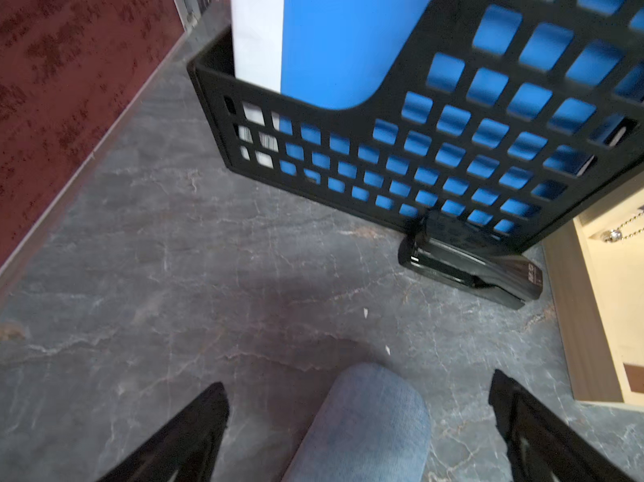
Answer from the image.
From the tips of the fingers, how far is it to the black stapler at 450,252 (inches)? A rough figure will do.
5 inches
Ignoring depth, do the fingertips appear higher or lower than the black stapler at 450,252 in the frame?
lower
